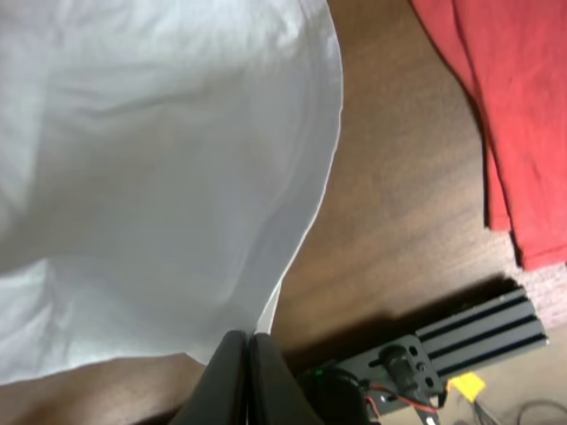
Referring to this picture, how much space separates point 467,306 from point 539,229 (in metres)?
0.092

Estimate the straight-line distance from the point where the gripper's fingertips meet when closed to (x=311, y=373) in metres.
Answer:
0.317

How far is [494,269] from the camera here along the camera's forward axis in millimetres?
374

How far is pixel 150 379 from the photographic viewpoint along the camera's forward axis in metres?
0.424

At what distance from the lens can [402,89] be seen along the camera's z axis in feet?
1.147

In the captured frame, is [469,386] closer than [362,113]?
No

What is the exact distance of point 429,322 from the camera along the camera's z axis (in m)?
0.388

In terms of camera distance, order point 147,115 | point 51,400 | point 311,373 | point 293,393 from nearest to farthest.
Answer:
point 293,393 → point 147,115 → point 311,373 → point 51,400

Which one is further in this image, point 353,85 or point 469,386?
point 469,386

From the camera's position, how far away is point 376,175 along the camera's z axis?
0.365 meters

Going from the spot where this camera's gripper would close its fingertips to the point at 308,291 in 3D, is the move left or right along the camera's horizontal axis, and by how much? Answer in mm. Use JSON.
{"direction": "right", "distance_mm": 34}

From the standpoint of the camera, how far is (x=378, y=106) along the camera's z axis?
1.160 feet

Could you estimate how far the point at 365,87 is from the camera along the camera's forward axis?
1.152 feet

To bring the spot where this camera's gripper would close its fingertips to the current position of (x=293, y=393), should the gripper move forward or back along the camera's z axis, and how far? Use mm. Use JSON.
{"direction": "back", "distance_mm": 31}

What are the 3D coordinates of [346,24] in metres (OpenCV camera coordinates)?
(0.055, -0.166, 0.342)

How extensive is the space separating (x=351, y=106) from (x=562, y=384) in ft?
1.102

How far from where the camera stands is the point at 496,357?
14.57 inches

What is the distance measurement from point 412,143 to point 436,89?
50 millimetres

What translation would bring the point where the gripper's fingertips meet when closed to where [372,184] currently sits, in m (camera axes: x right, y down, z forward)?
(0.092, -0.060, 0.272)

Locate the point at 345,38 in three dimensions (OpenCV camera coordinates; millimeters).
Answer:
(54, -154, 345)

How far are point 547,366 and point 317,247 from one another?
0.811ft

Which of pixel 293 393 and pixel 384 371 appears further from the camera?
pixel 384 371

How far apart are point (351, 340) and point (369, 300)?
4.7cm

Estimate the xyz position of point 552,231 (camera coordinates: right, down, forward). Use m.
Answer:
(0.235, 0.017, 0.359)

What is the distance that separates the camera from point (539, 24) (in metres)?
0.325

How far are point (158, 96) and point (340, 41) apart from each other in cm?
16.8

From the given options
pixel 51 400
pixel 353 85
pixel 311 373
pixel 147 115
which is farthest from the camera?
pixel 51 400
